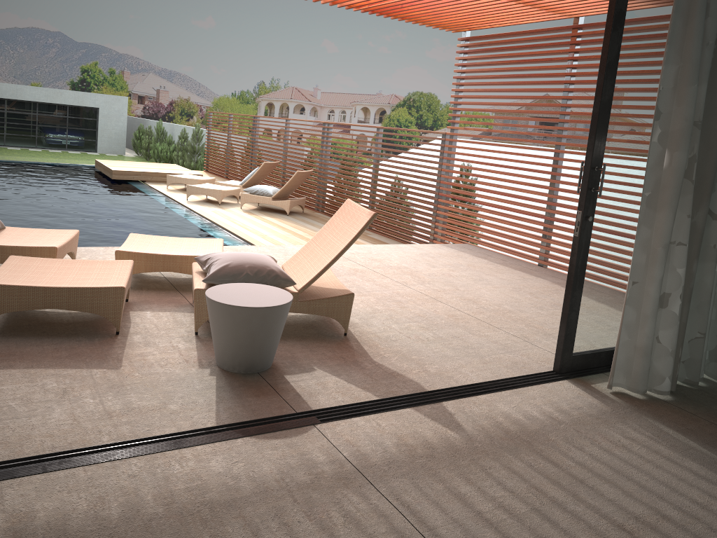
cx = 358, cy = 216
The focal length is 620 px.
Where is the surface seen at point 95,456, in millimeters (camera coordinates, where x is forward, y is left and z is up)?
(2342, 995, -906)

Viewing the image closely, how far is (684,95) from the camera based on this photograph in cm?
327

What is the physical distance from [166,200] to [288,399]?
9086 millimetres

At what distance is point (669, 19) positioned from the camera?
12.1ft

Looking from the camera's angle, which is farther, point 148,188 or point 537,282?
point 148,188

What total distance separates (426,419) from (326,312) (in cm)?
123

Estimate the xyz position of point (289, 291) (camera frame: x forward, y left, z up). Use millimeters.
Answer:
(3948, 440, -472)

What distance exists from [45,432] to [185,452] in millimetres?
599

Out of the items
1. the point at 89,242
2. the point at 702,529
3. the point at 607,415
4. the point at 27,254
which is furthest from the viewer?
the point at 89,242

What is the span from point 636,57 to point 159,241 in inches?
148

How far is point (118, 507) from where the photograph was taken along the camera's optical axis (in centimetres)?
206

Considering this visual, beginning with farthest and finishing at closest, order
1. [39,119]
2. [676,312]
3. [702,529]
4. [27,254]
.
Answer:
1. [39,119]
2. [27,254]
3. [676,312]
4. [702,529]

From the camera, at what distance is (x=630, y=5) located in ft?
11.5

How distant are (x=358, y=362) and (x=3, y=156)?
2355 cm

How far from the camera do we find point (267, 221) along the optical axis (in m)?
10.2

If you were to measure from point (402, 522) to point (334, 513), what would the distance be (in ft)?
0.78

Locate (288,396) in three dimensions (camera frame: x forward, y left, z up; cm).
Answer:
(308, 35, -89)

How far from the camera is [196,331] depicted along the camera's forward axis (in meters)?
3.79

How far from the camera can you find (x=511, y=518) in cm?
223

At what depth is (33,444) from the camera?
2419mm

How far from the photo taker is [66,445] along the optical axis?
2.43 meters

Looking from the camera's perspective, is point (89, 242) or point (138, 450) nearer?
point (138, 450)
